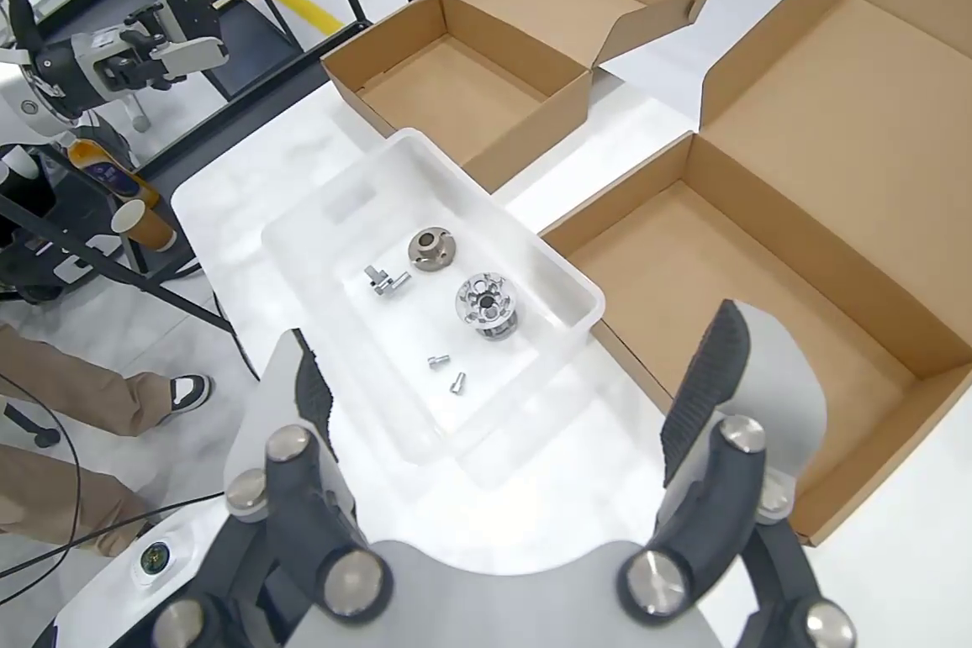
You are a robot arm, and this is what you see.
> how wide the hub is?
[A] 3.7 cm
[B] 5.6 cm
[C] 2.4 cm
[D] 1.6 cm
B
> Judging from the image, how far is the bracket @ (387, 281) from the hub @ (431, 250)?
[A] 5.9 cm
[B] 26.9 cm
[C] 12.7 cm
A
> Straight-line distance, the screws @ (458, 384) to the bottle @ (107, 171)?
[A] 79.9 cm
[B] 166.7 cm
[C] 18.3 cm
[D] 38.3 cm
A
> Quick one: the screws or the bottle, which is farther out from the camera?
[A] the bottle
[B] the screws
A
